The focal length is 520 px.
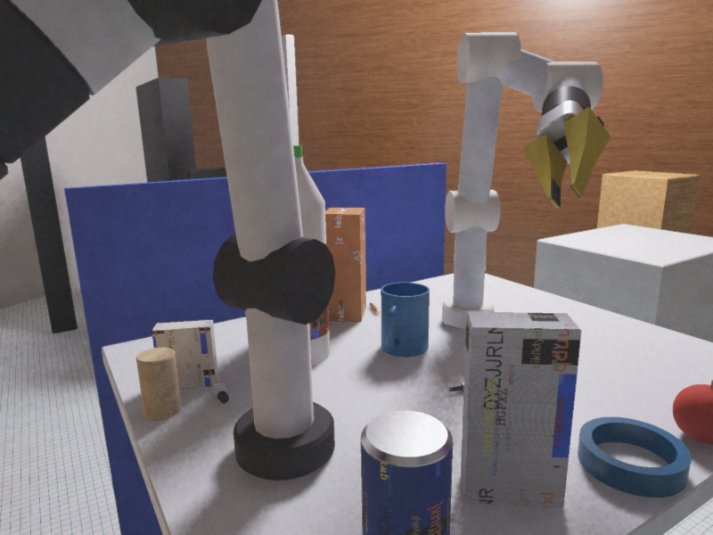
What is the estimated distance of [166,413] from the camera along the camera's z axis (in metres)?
0.620

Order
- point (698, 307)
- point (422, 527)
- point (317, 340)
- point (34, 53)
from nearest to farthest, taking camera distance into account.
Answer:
1. point (34, 53)
2. point (422, 527)
3. point (317, 340)
4. point (698, 307)

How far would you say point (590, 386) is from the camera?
0.681 meters

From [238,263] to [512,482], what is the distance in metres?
0.317

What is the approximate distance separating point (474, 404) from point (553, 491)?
0.111 metres

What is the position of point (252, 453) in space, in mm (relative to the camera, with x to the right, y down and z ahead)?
(-101, 181, 505)

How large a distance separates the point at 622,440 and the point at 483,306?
0.355 m

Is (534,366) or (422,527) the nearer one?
(422,527)

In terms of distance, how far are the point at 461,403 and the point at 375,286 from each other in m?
0.618

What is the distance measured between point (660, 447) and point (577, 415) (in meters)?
0.096

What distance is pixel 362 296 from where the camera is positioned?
92.6 cm

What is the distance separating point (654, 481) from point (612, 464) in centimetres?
3.6

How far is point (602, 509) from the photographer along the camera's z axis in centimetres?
46.4

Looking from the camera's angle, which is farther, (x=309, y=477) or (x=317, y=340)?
(x=317, y=340)

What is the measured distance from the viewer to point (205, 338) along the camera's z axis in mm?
681

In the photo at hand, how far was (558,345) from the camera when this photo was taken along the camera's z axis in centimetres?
42.7

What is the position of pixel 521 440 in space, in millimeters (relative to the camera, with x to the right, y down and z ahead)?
(144, 151, 453)

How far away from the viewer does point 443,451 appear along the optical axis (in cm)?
35.3

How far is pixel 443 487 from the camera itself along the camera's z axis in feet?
1.174

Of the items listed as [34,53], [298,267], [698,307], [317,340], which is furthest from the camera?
[698,307]

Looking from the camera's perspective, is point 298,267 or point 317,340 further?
point 317,340

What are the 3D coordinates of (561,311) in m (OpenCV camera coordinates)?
(0.376, 0.081, 0.955)

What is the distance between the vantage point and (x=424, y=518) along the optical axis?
355mm
